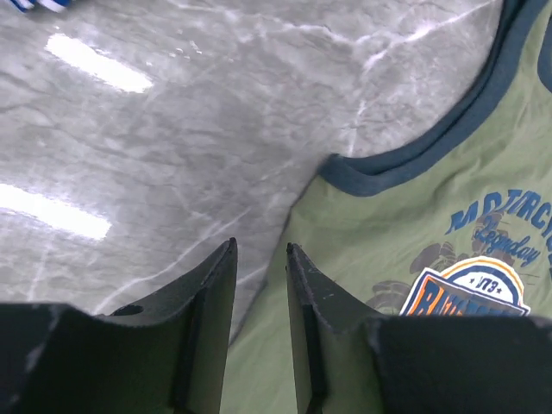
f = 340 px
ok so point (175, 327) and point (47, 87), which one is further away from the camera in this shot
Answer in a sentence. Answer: Between point (175, 327) and point (47, 87), the more distant from the lens is point (47, 87).
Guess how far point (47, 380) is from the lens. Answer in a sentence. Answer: The estimated depth of point (47, 380) from the camera is 32 millimetres.
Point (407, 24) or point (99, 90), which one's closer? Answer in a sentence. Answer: In this photo, of point (99, 90) and point (407, 24), the one closer to the camera is point (99, 90).
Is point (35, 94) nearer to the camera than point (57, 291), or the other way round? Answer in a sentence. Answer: Between point (57, 291) and point (35, 94), the one closer to the camera is point (35, 94).
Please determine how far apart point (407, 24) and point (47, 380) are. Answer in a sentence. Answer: From point (407, 24) to point (47, 380) it is 275 millimetres.
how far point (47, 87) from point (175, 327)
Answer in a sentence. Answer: The real-world distance between point (47, 87) and point (175, 327) is approximately 177 millimetres.
